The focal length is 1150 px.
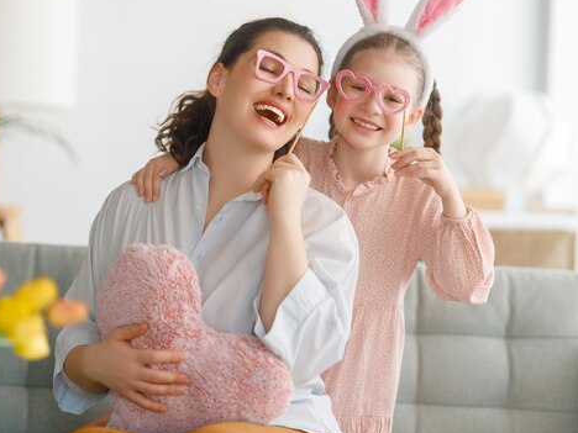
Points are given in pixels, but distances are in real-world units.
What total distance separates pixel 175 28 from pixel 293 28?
2373mm

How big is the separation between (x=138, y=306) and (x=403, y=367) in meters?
0.77

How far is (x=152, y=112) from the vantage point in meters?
4.17

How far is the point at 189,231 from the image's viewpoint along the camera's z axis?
180cm

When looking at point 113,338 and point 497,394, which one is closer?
point 113,338

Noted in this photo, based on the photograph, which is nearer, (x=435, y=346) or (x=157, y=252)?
(x=157, y=252)

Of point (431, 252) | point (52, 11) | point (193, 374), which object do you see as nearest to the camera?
point (193, 374)

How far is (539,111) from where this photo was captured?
386 centimetres

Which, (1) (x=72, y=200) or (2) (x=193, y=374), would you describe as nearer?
(2) (x=193, y=374)

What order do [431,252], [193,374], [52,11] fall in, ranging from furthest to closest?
[52,11] → [431,252] → [193,374]

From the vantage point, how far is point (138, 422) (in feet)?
5.47

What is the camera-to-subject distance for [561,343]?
2306 mm

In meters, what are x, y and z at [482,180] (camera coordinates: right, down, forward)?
(0.67, -0.13, 4.03)

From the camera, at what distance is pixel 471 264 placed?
75.1 inches

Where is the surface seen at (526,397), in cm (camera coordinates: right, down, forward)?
(47, 36, 229)

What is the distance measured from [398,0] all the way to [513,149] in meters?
0.74

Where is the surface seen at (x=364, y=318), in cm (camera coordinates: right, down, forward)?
(13, 18, 200)

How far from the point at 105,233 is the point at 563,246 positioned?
1.94 meters

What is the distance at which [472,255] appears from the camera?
6.24ft

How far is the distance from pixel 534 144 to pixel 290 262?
236 centimetres

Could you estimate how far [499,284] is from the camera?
2.33 meters

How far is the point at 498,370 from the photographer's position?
90.4 inches

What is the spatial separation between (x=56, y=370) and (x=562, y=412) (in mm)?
1041
